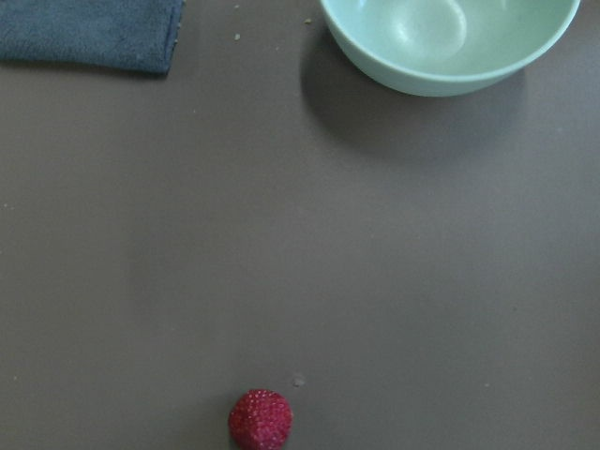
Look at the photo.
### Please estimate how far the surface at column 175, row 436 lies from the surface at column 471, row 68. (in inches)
10.5

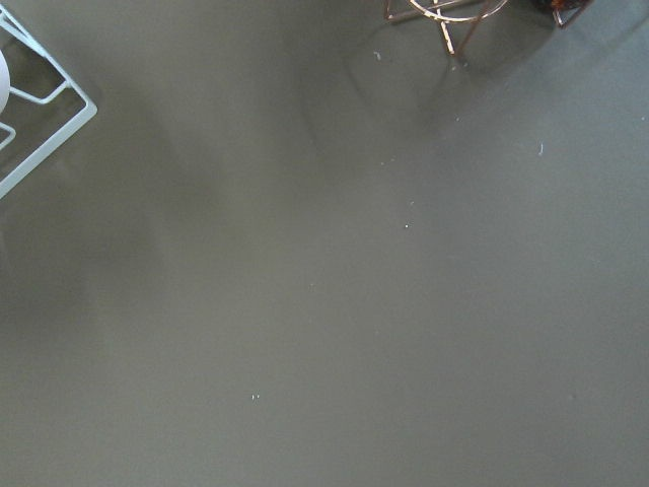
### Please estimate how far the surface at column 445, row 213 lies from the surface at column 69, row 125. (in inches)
11.8

